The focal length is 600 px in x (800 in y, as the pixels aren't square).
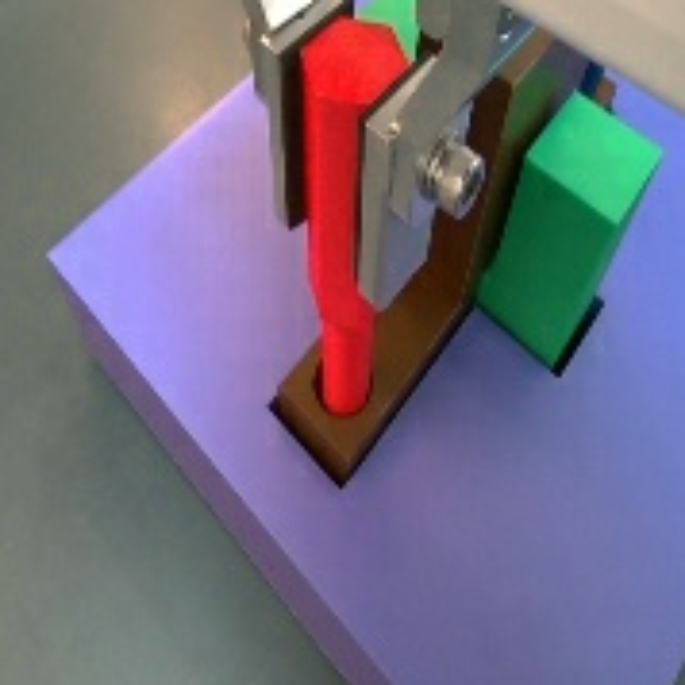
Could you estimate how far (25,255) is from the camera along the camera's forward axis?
0.291 meters

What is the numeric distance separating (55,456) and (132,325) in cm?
7.1

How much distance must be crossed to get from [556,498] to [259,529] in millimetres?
95

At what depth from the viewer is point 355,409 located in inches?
7.49

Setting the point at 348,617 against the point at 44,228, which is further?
the point at 44,228

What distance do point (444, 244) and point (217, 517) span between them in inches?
4.77

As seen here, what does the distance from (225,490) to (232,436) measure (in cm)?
1.5

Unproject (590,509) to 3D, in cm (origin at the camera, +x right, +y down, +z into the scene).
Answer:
(7.8, 4.0, 19.2)

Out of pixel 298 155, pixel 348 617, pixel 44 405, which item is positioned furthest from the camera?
pixel 44 405

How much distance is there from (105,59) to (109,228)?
162 millimetres

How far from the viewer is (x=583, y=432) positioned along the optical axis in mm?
203

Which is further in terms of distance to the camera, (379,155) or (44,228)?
(44,228)

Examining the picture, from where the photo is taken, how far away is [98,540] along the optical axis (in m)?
0.234

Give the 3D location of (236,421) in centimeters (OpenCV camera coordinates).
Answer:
(-3.5, 2.0, 19.9)

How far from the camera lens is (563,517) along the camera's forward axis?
7.49 inches

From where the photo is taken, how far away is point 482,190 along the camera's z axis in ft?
0.579

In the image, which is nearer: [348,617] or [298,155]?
[298,155]

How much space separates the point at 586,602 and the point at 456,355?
0.072m

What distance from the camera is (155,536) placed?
0.236 m

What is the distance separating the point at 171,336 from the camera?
0.212 metres

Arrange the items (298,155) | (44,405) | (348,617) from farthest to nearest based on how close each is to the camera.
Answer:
(44,405)
(348,617)
(298,155)

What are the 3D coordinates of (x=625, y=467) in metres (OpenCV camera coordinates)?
(0.092, 0.031, 0.198)

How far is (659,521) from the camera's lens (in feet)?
0.626
